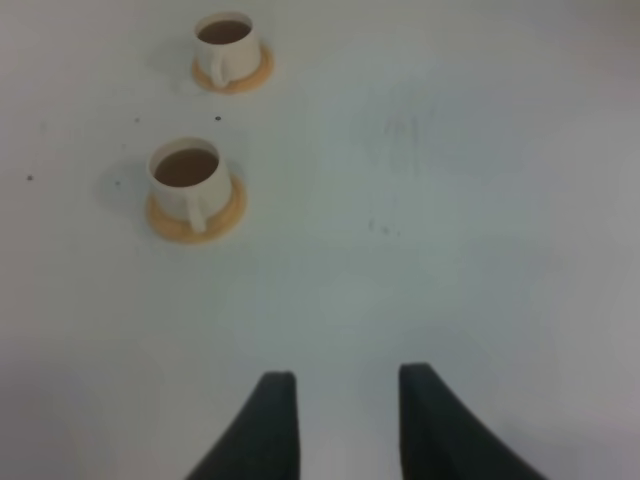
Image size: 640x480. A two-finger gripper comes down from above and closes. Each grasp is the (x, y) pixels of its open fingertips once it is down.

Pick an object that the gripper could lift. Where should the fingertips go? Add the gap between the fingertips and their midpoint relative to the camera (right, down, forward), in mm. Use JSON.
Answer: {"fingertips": [[141, 199], [241, 174]], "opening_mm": 80, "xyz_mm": [-99, -45, 476]}

